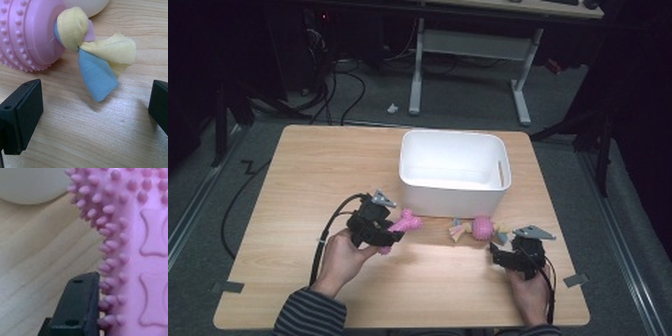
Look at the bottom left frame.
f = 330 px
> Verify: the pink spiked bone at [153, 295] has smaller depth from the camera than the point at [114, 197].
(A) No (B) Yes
B
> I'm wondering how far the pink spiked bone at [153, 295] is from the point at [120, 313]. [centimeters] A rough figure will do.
1 cm
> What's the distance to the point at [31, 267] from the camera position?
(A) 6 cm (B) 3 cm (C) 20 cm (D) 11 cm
C
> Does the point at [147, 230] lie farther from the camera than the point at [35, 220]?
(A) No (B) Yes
A
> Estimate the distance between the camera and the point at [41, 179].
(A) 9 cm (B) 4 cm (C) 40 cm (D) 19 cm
D
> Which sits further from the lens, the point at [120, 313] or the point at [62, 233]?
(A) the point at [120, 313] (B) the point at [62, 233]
B
